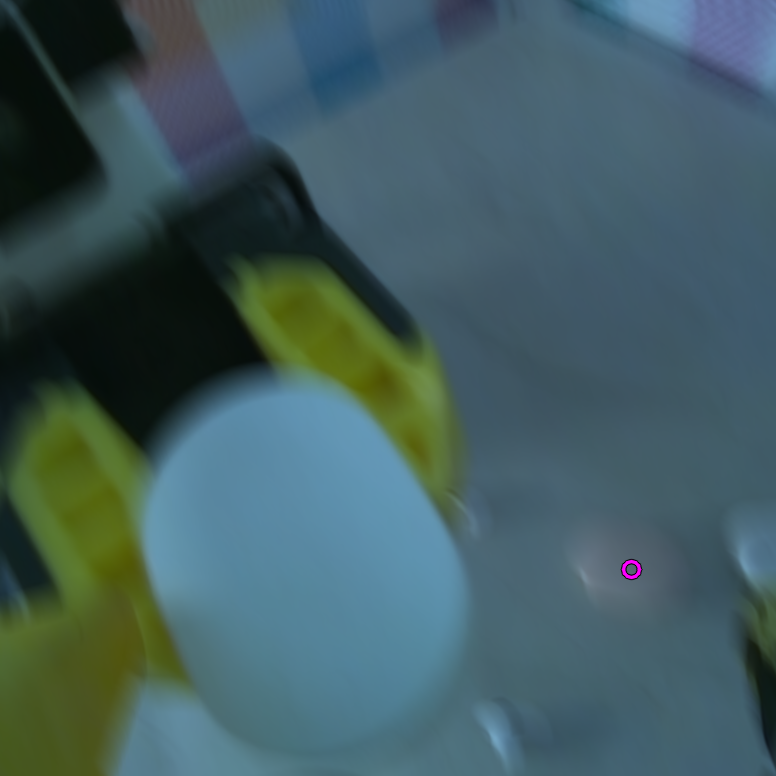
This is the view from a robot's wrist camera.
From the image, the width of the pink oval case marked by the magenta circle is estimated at 6.0 cm.
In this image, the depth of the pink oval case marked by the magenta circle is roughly 36.3 cm.
